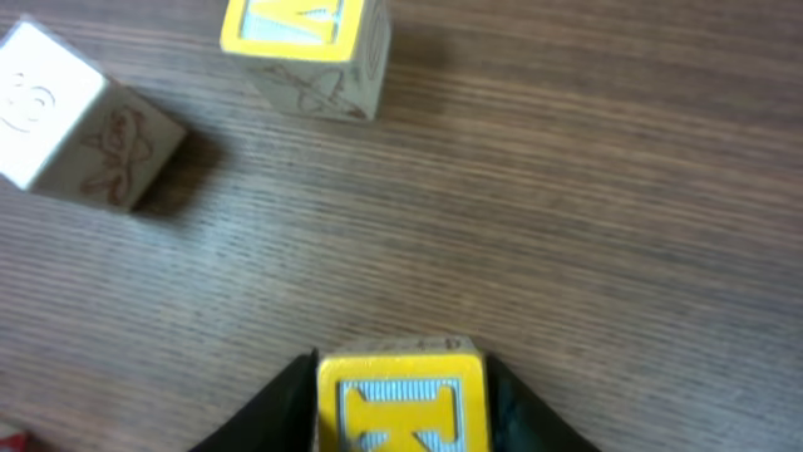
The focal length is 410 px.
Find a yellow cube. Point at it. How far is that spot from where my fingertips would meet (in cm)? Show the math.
Where the fingertips would meet: pixel (396, 374), depth ≈ 9.5 cm
Yellow cube: pixel (403, 402), depth ≈ 7.3 cm
Forward = object depth - fingertip depth = 7.3 - 9.5 = -2.2 cm
Right of the fingertips ≈ 0.1 cm
Down from the fingertips ≈ -0.3 cm
Distance = sqrt(forward^2 + right^2 + down^2) = sqrt((-2.2)^2 + 0.1^2 + (-0.3)^2) = 2.2 cm
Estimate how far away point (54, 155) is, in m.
0.087
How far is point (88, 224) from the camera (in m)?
0.117
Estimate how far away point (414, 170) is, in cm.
10.9
